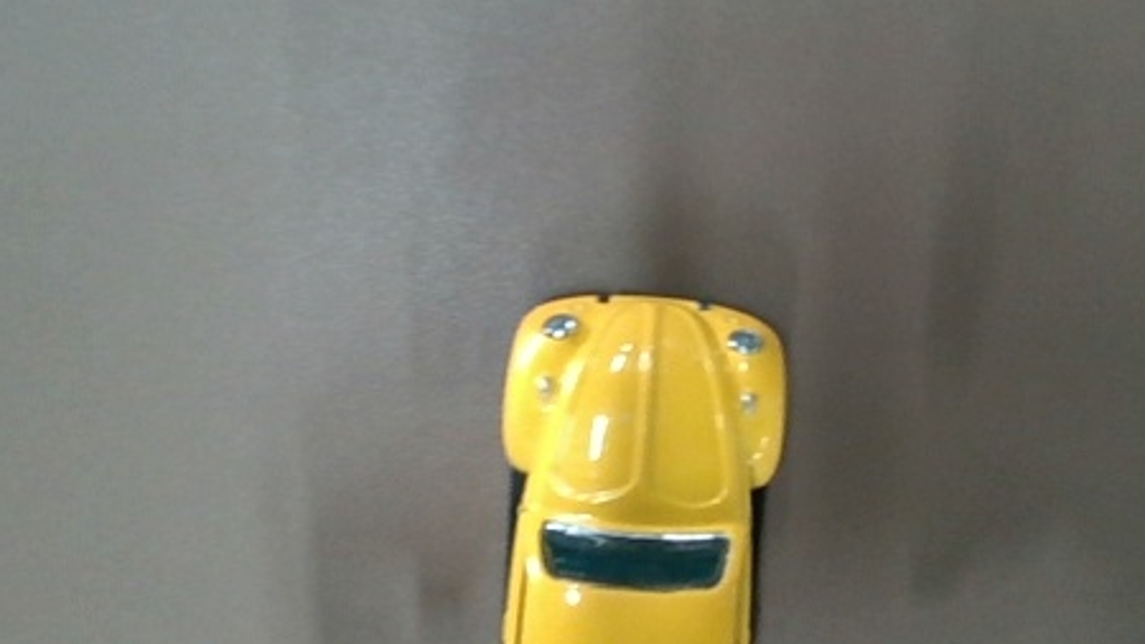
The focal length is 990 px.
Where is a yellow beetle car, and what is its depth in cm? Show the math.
Pixel: (624, 581)
Endpoints: (506, 585), (753, 596)
Span in the image = sqrt((753 - 506)^2 + (596 - 585)^2) = 247 px
True span: about 4.0 cm
Distance = focal length * true span / span in the image = 990 * 4.0 / 247 = 16.0 cm
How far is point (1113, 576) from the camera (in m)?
0.184
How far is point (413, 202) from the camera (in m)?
0.169
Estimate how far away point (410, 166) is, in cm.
16.8
